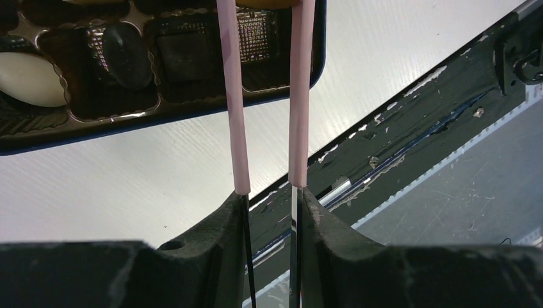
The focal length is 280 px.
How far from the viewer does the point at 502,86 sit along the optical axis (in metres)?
0.28

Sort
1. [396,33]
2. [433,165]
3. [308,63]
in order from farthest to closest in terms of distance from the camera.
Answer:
1. [433,165]
2. [396,33]
3. [308,63]

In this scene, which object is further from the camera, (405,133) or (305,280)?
(405,133)

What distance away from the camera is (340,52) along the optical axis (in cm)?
21.7

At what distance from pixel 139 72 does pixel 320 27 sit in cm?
9.8

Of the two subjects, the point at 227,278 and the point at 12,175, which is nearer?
the point at 227,278

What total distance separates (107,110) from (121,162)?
0.08 meters

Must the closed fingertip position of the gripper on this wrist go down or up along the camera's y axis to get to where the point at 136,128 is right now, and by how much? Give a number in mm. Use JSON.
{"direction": "up", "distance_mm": 33}

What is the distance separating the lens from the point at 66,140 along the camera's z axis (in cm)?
13.5

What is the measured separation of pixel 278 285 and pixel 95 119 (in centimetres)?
29.3

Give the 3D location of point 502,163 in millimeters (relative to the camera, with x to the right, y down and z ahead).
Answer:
(303, 11, 367)

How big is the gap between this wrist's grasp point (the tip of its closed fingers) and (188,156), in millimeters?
102

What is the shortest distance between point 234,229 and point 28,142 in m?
0.12

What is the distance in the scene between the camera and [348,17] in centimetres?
20.5

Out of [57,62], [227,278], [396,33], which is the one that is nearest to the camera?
[227,278]

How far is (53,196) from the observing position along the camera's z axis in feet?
0.67

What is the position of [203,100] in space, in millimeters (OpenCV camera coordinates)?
(-39, -29, 149)

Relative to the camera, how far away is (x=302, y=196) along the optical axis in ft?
0.40

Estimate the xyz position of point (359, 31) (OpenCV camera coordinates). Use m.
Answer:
(0.065, -0.096, 0.213)

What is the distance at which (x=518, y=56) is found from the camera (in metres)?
0.27

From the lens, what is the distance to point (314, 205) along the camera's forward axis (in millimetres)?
112

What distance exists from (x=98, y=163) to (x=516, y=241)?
26.72 inches

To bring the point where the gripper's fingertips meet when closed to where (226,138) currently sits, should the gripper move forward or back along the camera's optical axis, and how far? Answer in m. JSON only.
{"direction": "forward", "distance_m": 0.076}

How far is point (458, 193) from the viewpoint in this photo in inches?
14.54

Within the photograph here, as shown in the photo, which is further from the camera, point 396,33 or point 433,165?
point 433,165

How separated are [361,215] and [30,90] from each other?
1.026ft

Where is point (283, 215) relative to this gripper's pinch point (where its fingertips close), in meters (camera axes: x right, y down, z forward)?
(0.010, 0.045, 0.141)
